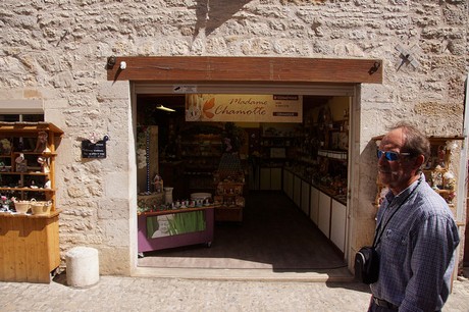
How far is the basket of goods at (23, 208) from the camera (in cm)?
436.3
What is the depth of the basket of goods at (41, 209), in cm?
434.0
